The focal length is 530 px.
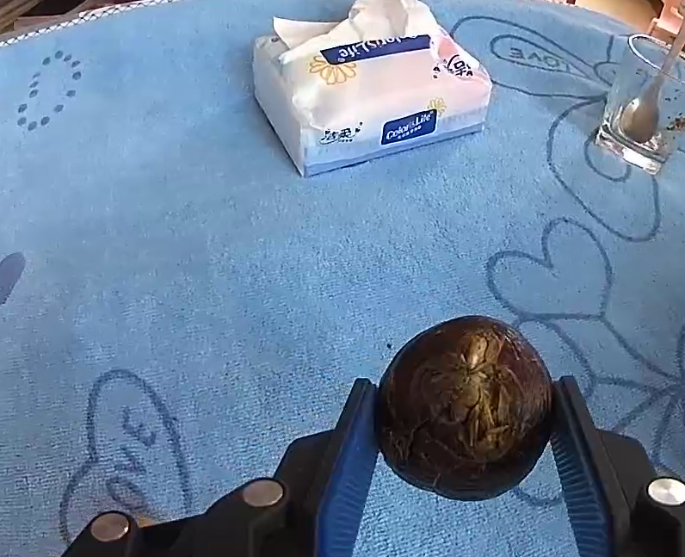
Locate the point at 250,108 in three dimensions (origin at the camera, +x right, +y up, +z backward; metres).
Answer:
(-0.063, 0.108, -0.328)

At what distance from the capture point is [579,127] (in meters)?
0.34

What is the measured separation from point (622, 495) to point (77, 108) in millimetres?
371

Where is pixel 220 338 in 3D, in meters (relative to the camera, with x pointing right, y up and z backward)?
(-0.053, -0.026, -0.225)

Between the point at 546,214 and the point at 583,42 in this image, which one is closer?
the point at 546,214

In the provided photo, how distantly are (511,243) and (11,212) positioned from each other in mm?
283

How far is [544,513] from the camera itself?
0.18 m

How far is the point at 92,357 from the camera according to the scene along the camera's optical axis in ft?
0.70

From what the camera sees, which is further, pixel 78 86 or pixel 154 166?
pixel 78 86

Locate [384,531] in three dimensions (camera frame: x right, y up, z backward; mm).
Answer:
(11, -91, -176)

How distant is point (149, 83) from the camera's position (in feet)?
1.09

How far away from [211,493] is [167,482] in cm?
1.8

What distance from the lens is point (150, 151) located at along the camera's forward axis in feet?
0.98

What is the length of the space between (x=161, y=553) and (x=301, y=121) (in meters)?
0.23

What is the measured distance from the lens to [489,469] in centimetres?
10.2

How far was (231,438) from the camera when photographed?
0.650 ft

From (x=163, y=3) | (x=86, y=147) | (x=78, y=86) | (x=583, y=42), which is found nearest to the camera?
(x=86, y=147)

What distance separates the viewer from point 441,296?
24.0 cm

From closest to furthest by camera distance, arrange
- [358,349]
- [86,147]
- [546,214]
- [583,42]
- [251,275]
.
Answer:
[358,349] < [251,275] < [546,214] < [86,147] < [583,42]

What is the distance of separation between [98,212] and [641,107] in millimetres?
335

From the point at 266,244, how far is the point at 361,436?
0.17 metres

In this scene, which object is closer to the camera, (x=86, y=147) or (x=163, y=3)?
(x=86, y=147)

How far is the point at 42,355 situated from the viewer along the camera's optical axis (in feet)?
0.69
